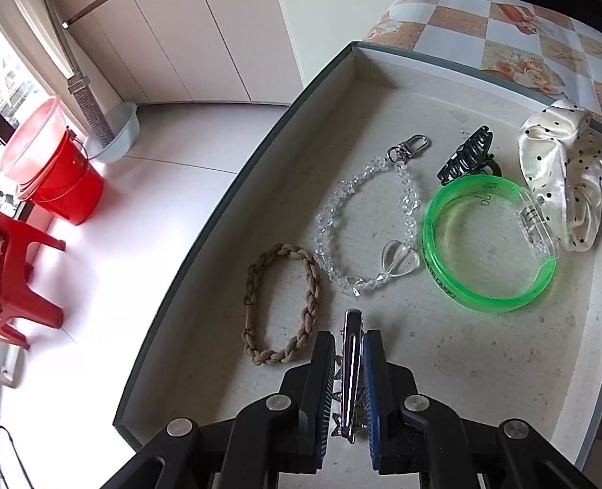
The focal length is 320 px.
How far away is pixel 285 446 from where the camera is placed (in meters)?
0.066

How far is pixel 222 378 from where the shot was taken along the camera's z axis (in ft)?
0.512

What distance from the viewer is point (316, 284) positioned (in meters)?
0.161

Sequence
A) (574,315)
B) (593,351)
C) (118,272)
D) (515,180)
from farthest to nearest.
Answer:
(118,272) > (515,180) > (574,315) > (593,351)

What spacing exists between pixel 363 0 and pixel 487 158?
46.8 centimetres

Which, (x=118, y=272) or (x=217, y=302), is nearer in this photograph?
(x=217, y=302)

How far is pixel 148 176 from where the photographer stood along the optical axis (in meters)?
1.132

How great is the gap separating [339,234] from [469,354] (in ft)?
0.304

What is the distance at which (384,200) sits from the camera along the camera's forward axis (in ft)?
0.578

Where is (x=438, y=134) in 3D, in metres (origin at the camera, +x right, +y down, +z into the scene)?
(0.088, -0.074, 0.189)

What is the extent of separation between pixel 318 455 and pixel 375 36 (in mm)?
340

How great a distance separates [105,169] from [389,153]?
146.6cm

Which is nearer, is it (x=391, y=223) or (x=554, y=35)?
(x=391, y=223)

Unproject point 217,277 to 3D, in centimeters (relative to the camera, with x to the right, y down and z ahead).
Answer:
(-4.6, 1.8, 17.3)

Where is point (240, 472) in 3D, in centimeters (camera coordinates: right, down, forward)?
(-1.4, 4.6, 5.3)

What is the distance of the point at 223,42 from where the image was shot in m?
0.797

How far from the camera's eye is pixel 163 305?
147mm

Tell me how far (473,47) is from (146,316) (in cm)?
98.9

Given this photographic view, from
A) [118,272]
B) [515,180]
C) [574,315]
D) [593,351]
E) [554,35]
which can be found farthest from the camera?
[118,272]

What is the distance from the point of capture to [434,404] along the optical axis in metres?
0.071

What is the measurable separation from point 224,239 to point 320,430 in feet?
0.391

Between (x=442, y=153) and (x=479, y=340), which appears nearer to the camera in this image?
(x=479, y=340)

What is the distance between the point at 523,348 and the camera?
126 millimetres
